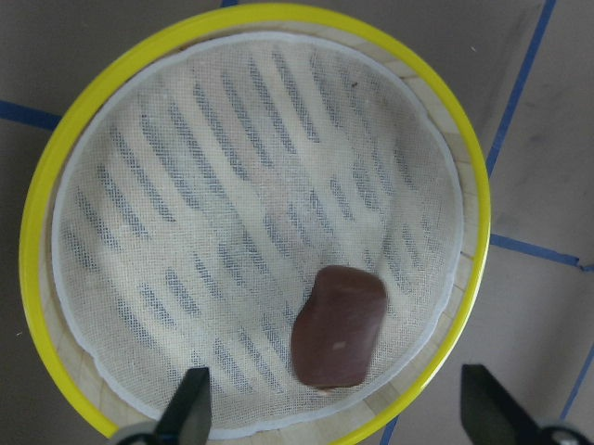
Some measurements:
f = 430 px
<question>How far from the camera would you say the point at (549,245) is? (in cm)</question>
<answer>I'd estimate 41.7 cm.</answer>
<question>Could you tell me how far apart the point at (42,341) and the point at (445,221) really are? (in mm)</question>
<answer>About 208 mm apart.</answer>
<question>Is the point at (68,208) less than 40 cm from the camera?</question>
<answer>Yes</answer>
